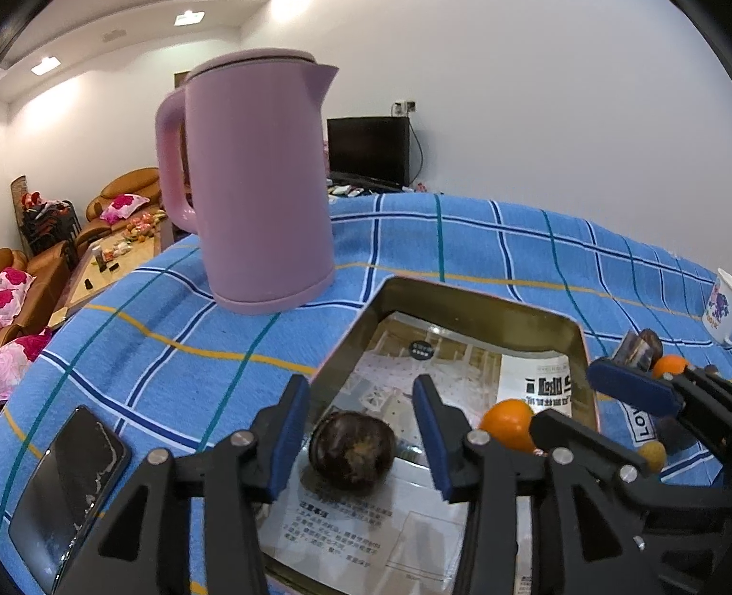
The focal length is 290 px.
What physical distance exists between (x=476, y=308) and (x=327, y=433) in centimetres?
13.7

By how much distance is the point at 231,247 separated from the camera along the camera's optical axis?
0.225m

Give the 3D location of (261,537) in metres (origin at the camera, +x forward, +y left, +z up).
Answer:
(0.097, 0.049, -0.114)

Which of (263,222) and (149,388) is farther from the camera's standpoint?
(263,222)

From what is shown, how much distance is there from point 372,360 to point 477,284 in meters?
0.156

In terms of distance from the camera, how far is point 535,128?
1053 mm

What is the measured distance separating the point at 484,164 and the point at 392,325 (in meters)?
1.480

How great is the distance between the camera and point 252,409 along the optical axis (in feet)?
0.536

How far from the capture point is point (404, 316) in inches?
9.07

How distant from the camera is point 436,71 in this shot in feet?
4.176

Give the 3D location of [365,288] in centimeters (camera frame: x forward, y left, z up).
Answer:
(28.2, 0.1, 0.8)

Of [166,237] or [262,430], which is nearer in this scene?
[262,430]

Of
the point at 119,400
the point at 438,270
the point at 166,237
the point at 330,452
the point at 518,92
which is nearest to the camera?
the point at 330,452

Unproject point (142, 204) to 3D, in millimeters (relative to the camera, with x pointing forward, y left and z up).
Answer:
(2396, 2441, 1052)

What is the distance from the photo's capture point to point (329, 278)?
0.948 feet

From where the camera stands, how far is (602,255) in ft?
1.003

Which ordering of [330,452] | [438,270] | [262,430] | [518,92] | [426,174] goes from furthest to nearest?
[426,174] > [518,92] > [438,270] > [330,452] > [262,430]

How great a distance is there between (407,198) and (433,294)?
0.195 m

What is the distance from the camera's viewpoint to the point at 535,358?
0.637 feet

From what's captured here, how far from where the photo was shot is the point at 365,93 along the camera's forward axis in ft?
5.610

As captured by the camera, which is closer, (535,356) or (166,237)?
(535,356)

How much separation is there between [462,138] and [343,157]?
0.903m

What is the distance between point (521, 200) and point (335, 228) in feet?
4.304
